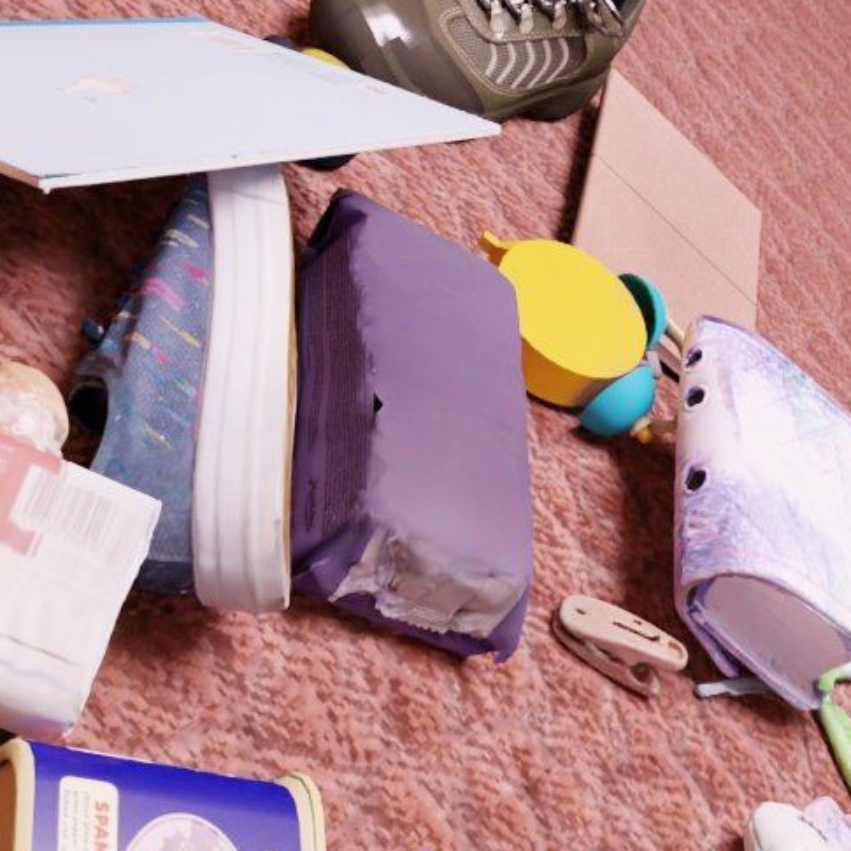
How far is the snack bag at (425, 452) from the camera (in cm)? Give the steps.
Opposite edges: (419, 224), (410, 635)
Real size ≈ 17.0 cm
Size in pixels = √((419 − 410)² + (635 − 224)²) = 411 px
Focal length ≈ 1610 px
Distance = focal length × real size ÷ size in pixels = 1610 × 17.0 ÷ 411 = 66.6 cm
